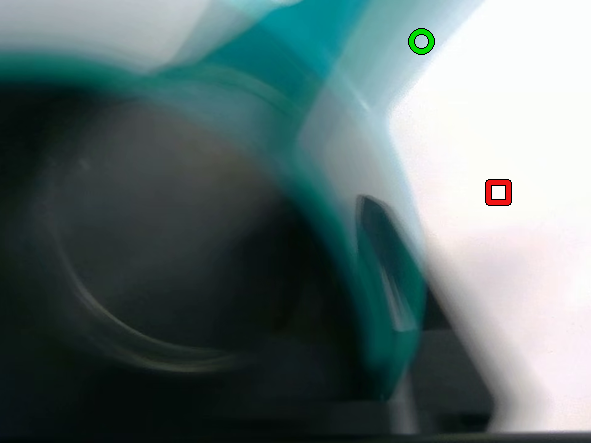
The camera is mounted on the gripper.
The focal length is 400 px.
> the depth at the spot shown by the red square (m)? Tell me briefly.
Roughly 0.150 metres from the viewpoint.
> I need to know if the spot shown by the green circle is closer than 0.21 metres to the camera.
yes
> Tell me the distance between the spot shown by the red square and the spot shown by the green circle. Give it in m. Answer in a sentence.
The distance is about 0.064 metres.
